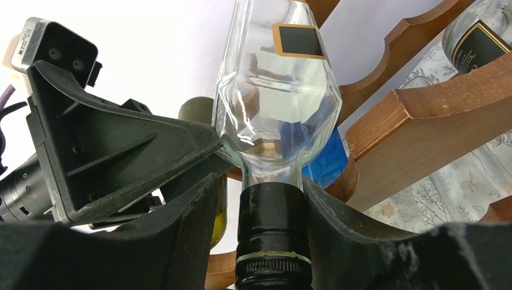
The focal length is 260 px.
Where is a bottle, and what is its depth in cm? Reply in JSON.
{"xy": [278, 105], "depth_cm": 13.4}
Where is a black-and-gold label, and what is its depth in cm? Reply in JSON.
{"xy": [480, 46], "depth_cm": 24.2}
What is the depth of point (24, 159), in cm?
49.7
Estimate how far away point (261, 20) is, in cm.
16.3
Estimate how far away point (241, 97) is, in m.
0.133
